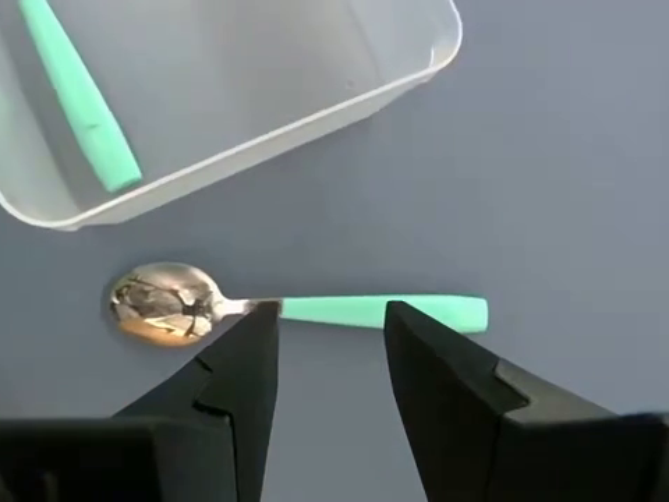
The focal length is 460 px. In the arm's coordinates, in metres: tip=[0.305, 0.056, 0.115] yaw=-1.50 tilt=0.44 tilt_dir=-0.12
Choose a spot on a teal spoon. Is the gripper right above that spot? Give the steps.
Teal spoon: at (290, 304)
Spot straight below the gripper: (300, 306)
Offset right in the image ≈ -0.005 m
Offset up in the image ≈ 0.000 m
Image right, in the arm's axes = (cos(yaw), sin(yaw)) = (cos(-1.50), sin(-1.50)) = (0.071, -0.997)
Image up, in the arm's axes = (-sin(yaw), cos(yaw)) = (0.997, 0.071)
Move = offset right × image right + offset up × image up = -0.005 × (0.071, -0.997) + 0.000 × (0.997, 0.071) = (0.000, 0.005) m
Target = tip + move = (0.305, 0.056) + (0.000, 0.005) = (0.305, 0.061) m
Distance to move = √(0.000² + 0.005²) = 0.005 m
Lined up (within 0.02 m)? 0.005 < 0.02, so yes
